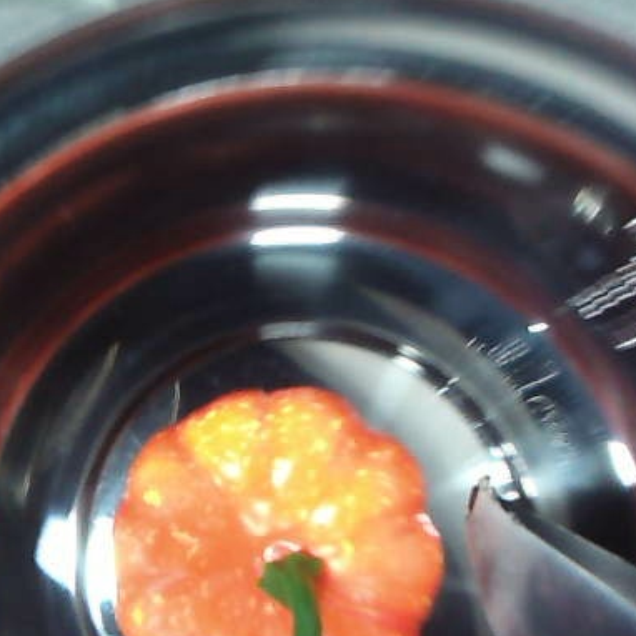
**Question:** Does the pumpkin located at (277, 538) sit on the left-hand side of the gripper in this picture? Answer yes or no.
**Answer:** No

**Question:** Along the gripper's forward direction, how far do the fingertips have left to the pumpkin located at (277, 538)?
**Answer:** Around 1.3 centimeters

